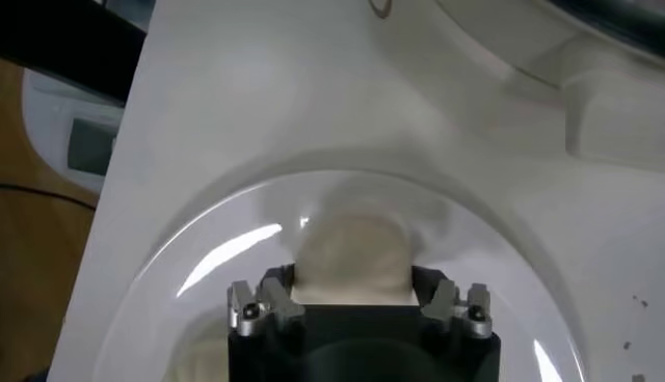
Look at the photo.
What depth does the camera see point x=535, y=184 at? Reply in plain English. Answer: Point x=535, y=184 has a depth from the camera of 24.7 cm.
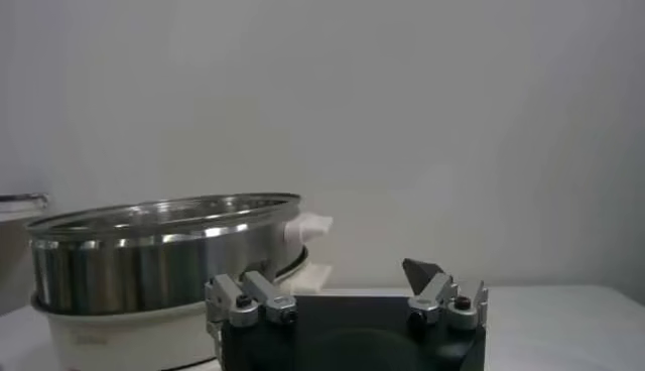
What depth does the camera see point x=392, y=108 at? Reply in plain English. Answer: Point x=392, y=108 has a depth from the camera of 65.0 cm.
